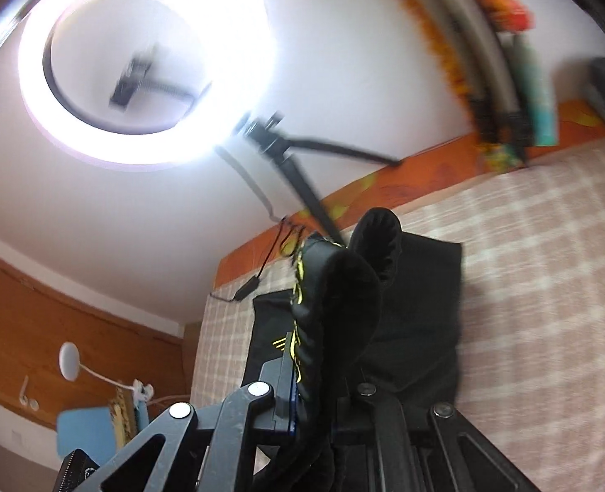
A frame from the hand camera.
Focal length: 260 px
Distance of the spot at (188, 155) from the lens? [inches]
Approximately 9.7 inches.
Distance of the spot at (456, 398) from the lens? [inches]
Approximately 6.1 inches.
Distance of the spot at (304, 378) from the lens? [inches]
Approximately 2.9 inches.
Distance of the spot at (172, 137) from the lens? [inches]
Approximately 8.8 inches.
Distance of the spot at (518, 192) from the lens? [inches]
Approximately 7.3 inches.
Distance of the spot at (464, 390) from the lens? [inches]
Approximately 6.1 inches.
